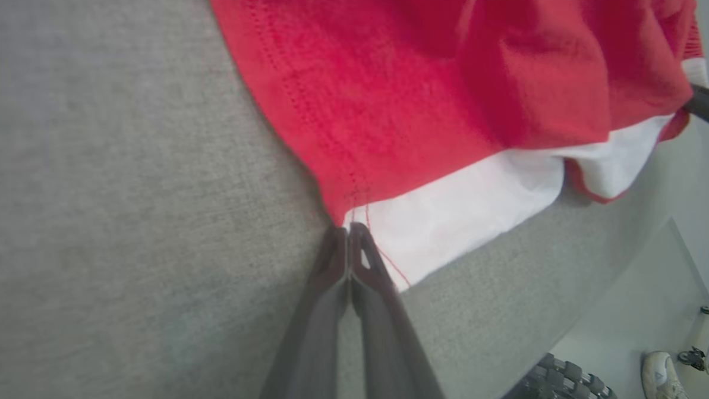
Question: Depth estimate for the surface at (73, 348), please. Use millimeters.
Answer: 68 mm.

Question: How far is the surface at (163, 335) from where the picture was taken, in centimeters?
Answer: 7.9 cm.

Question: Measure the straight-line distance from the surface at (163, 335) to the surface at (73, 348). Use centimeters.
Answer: 2.0 cm.

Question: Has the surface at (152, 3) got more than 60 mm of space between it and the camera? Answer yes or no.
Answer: Yes.

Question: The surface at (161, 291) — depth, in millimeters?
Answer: 81 mm.

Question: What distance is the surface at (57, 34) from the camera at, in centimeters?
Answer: 7.4 cm.

